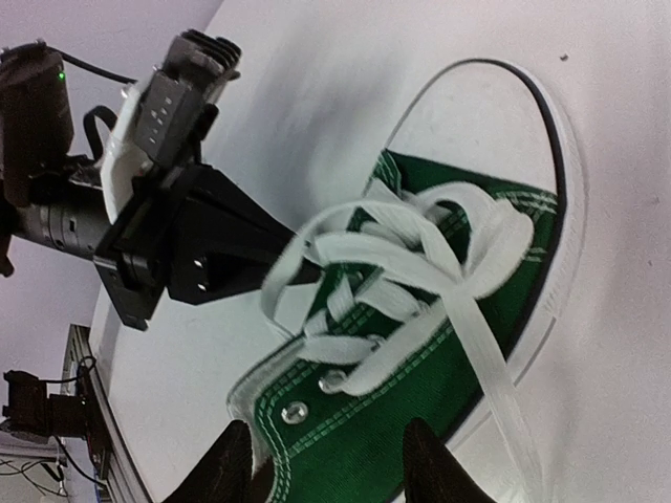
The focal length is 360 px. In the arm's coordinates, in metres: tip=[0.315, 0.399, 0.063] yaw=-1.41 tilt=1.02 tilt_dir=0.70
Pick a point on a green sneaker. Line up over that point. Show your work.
Green sneaker: at (451, 266)
Spot straight below the gripper: (376, 424)
Error right in the picture ≈ 0.030 m
Error up in the picture ≈ 0.048 m
Picture right, in the arm's axes = (cos(yaw), sin(yaw)) = (cos(-1.41), sin(-1.41)) = (0.160, -0.987)
Picture up, in the arm's axes = (-sin(yaw), cos(yaw)) = (0.987, 0.160)
Move = error right × picture right + error up × picture up = 0.030 × (0.160, -0.987) + 0.048 × (0.987, 0.160) = (0.052, -0.022) m
New position = tip + move = (0.315, 0.399) + (0.052, -0.022) = (0.367, 0.377) m
Distance to move = √(0.052² + (-0.022)²) = 0.056 m
Lined up to begin with (within 0.02 m)? 0.056 ≥ 0.02, so no
